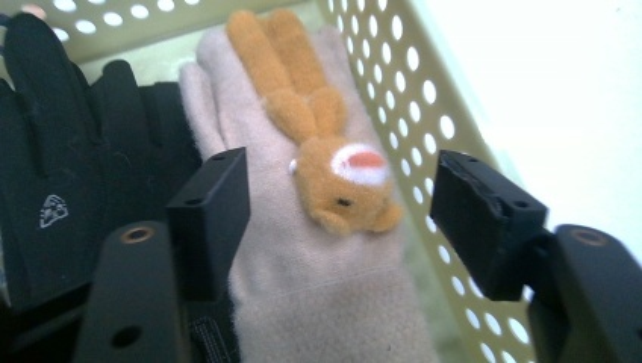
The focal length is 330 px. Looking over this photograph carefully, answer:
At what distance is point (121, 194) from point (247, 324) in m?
0.079

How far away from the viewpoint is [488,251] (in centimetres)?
7.9

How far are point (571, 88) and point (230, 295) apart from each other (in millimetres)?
233

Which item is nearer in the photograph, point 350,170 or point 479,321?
point 350,170

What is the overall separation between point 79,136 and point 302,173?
10.9cm

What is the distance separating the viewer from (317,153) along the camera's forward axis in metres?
0.126

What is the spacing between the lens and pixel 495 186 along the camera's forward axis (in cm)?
8.1

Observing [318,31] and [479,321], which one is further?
[318,31]

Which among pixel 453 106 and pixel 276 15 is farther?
pixel 276 15

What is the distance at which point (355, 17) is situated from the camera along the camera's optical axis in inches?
6.80

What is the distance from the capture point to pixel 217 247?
3.12 inches

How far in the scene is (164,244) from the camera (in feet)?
0.228

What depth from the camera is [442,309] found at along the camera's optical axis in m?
0.164

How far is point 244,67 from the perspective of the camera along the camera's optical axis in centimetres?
16.1

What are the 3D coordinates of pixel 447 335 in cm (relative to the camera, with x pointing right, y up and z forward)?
(6.2, -7.6, 16.1)

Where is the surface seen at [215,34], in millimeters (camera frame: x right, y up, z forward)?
(-56, 79, 175)

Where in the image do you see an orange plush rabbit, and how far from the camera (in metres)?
[326,142], 0.129 metres

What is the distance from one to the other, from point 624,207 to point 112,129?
0.276 m
